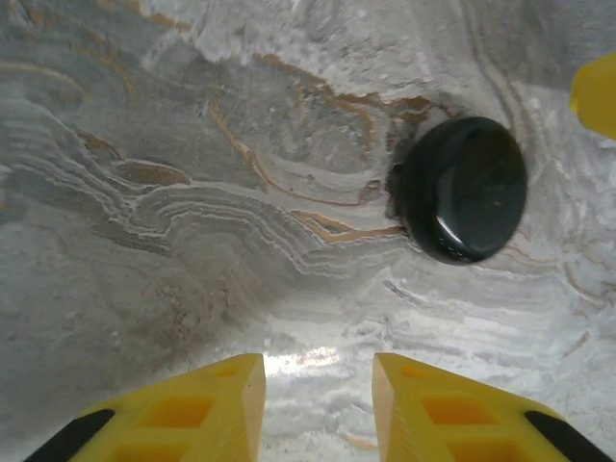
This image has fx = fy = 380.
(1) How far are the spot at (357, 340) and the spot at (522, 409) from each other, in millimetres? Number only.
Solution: 68
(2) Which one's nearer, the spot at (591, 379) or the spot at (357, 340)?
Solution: spot at (357, 340)
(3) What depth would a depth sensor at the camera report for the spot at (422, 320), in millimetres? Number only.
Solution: 141
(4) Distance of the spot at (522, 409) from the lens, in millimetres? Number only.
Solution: 63
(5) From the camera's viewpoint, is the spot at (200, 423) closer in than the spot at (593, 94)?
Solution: yes
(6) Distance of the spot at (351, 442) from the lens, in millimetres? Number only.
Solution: 133
